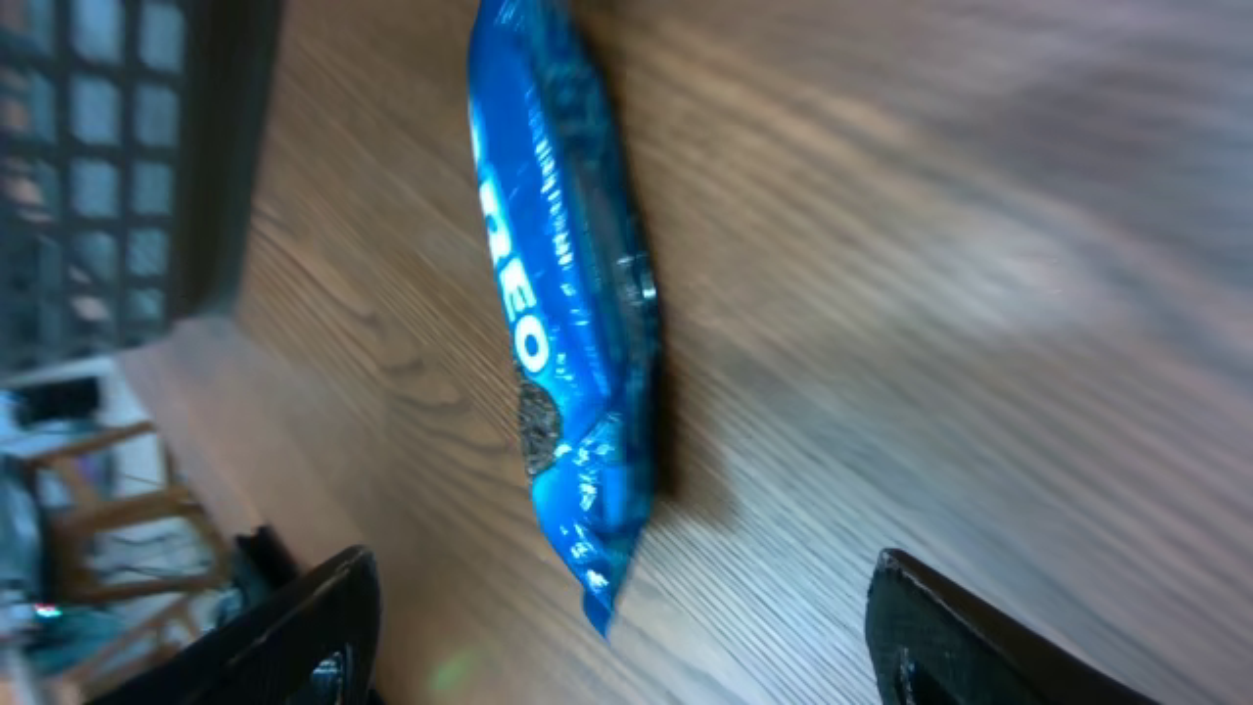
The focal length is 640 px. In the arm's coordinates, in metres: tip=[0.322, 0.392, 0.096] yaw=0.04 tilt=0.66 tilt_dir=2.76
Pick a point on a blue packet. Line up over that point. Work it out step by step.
Blue packet: pixel (576, 286)
Where the gripper would land: (834, 422)
Error right in the picture ≈ -0.063 m
Error up in the picture ≈ 0.037 m
Picture right, in the arm's axes = (cos(yaw), sin(yaw)) = (cos(0.04), sin(0.04)) = (0.999, 0.040)
Picture up, in the arm's axes = (-sin(yaw), cos(yaw)) = (-0.040, 0.999)
Move = error right × picture right + error up × picture up = -0.063 × (0.999, 0.040) + 0.037 × (-0.040, 0.999) = (-0.064, 0.034) m
Goal = tip + move = (0.322, 0.392) + (-0.064, 0.034) = (0.258, 0.426) m
Distance to move = √((-0.064)² + 0.034²) = 0.072 m
Already lined up (within 0.02 m)? 0.072 ≥ 0.02, so no
